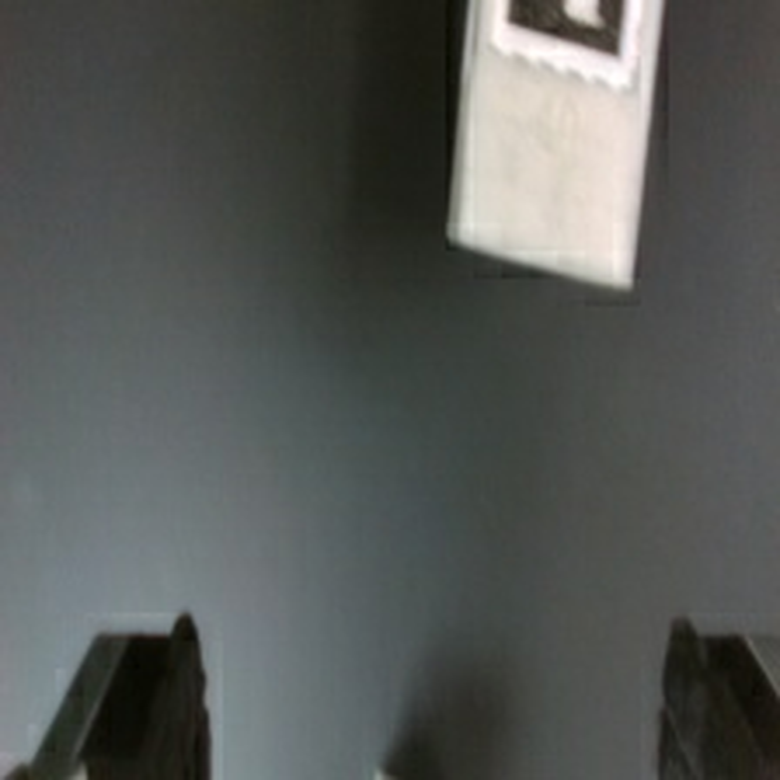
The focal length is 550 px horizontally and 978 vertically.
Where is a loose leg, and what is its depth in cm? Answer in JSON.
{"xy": [558, 147], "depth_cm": 9.8}
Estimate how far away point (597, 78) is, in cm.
9.7
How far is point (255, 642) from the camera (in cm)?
13.8
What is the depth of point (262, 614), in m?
0.14
